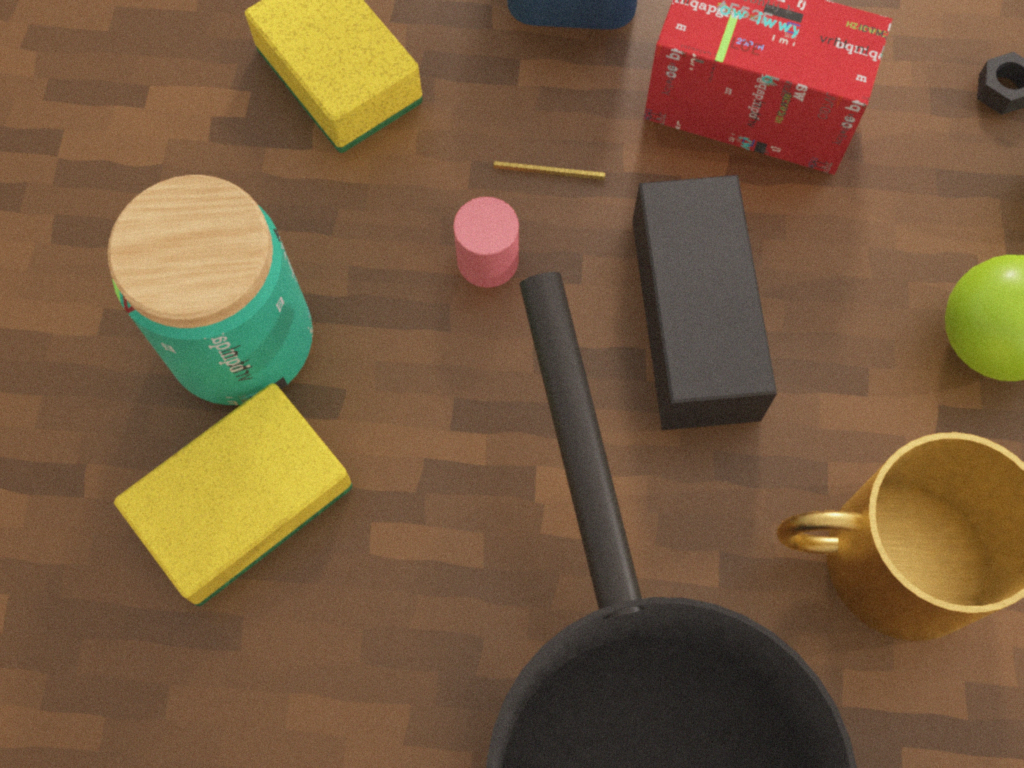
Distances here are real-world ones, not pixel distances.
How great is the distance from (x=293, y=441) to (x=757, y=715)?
293 mm

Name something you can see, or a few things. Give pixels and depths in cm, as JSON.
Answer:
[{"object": "nut", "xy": [998, 92], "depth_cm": 77.6}, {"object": "sponge", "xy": [337, 64], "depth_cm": 75.8}]

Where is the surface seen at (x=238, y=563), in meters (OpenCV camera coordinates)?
(-0.149, 0.098, 0.670)

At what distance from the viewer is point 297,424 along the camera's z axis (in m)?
0.69

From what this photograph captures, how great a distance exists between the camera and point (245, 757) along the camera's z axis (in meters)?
0.66

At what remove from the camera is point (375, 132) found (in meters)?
0.79

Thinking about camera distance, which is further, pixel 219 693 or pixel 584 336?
pixel 584 336

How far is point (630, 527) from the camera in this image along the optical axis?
2.289 feet

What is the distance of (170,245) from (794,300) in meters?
0.37

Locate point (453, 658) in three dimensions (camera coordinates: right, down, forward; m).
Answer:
(-0.032, 0.150, 0.673)

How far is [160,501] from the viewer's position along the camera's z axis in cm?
67.4

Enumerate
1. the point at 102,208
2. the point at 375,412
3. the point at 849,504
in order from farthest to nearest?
the point at 102,208
the point at 375,412
the point at 849,504

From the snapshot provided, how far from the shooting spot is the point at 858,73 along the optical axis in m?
0.71

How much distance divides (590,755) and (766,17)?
43.1 cm

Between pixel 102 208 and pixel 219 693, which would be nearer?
pixel 219 693

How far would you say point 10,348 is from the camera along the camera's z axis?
29.06 inches

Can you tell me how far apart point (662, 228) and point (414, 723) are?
0.31 meters

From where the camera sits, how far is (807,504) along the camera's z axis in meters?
0.70
